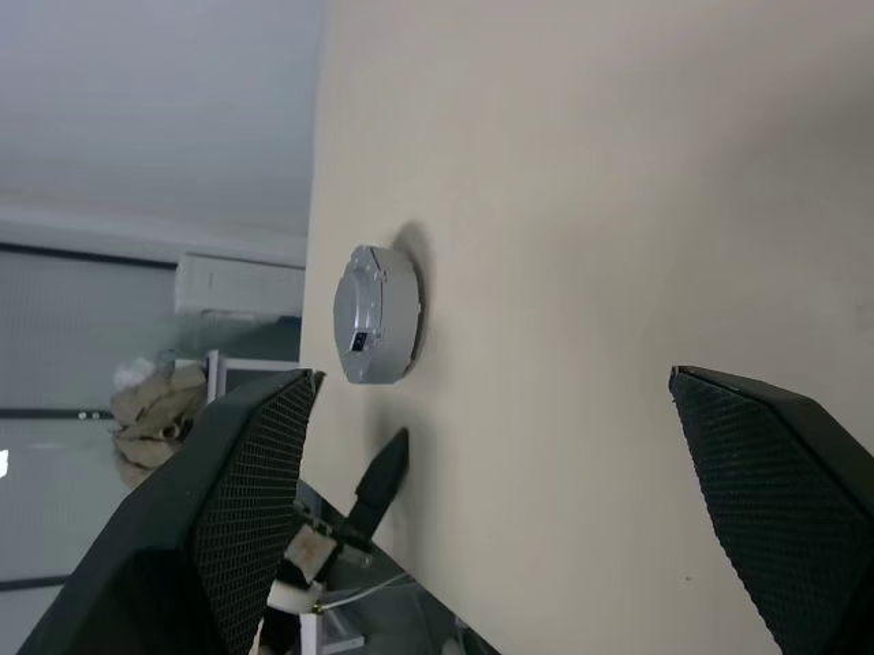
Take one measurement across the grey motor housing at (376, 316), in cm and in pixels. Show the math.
Real size: about 9.1 cm
Opposite edges: (376, 247), (376, 382)
Size in the image = 382 - 247 = 135 px
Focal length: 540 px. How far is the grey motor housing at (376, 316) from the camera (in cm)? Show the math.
Depth = focal length * real size / size in the image = 540 * 9.1 / 135 = 36.4 cm
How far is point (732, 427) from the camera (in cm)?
8.1
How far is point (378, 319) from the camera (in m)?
0.341
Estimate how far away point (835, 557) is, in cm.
6.2
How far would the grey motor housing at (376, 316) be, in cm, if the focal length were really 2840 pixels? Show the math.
Depth = focal length * real size / size in the image = 2840 * 9.1 / 135 = 191.4 cm
